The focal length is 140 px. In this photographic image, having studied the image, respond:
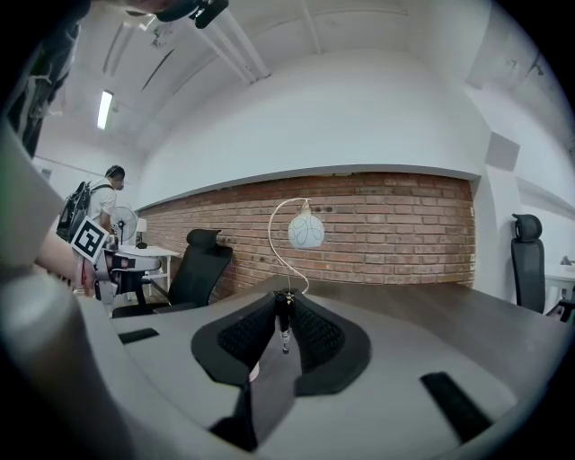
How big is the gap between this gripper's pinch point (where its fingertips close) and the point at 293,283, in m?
0.659

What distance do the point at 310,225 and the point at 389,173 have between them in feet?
2.354

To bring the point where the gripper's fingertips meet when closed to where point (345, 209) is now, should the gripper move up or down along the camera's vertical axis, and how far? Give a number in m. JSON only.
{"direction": "up", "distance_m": 0.164}

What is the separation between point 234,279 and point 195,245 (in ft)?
1.454

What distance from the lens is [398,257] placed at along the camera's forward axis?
65.4cm

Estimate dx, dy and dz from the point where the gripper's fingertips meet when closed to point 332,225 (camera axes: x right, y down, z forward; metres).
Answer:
(0.290, -0.069, 0.710)

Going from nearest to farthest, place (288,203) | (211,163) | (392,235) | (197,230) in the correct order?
(392,235) < (288,203) < (197,230) < (211,163)

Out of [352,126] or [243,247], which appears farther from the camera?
[243,247]

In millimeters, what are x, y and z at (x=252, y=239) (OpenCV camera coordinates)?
(-269, 90, 1016)

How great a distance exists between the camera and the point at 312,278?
2.660 feet

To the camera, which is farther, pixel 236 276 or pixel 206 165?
pixel 206 165

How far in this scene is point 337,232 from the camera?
803 mm

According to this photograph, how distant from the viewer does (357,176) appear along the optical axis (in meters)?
0.789

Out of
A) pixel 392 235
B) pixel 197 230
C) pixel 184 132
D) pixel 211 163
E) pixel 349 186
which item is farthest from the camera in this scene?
pixel 184 132

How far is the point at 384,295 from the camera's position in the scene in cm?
51.8

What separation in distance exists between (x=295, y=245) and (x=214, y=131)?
1599 mm

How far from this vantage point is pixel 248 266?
1001 millimetres

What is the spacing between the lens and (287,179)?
965 mm

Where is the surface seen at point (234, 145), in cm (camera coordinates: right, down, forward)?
(-47.2, -73.4, 105.2)

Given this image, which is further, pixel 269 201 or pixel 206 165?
pixel 206 165

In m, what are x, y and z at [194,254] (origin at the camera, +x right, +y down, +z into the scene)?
(-0.784, 0.229, 1.008)

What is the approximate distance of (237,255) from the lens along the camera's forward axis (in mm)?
1048

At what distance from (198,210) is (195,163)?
543 mm

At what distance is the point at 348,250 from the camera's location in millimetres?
767

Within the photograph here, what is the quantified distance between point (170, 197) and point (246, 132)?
130.9 cm

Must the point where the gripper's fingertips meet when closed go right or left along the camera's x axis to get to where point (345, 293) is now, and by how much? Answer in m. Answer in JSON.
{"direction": "right", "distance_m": 0.283}

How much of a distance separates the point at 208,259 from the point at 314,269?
2.604 ft
